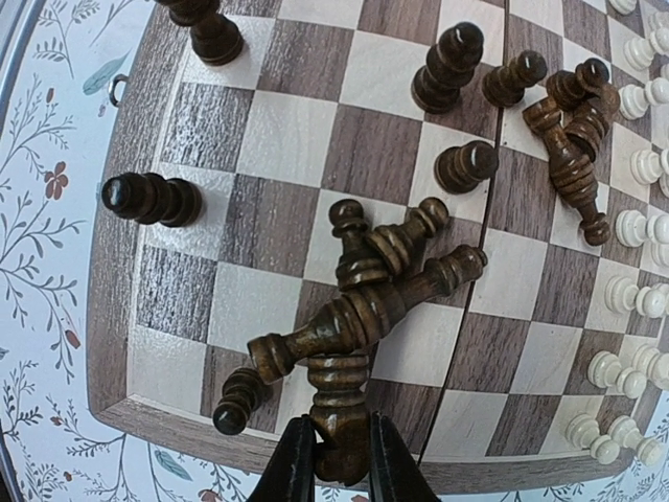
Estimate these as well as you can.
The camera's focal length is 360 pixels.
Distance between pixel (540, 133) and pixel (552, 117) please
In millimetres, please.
9 millimetres.
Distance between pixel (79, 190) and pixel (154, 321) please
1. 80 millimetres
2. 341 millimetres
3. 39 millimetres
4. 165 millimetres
1
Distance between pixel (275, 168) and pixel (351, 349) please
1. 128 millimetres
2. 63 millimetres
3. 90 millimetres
2
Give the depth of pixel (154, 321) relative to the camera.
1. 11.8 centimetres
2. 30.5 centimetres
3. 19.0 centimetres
1
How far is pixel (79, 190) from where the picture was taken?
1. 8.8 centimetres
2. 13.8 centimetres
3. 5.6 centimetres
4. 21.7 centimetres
2
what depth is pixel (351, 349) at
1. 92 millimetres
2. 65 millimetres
1
